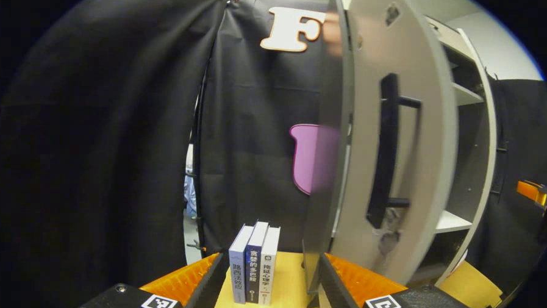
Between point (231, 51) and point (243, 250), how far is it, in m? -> 0.764 m or so.
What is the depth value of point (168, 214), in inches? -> Depth: 22.0 in.
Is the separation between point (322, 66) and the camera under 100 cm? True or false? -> true
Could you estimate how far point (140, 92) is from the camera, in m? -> Point (140, 92) sits about 0.418 m away.
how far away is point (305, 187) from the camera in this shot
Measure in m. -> Around 0.682 m.
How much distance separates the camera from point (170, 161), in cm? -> It's about 56.0 cm away.
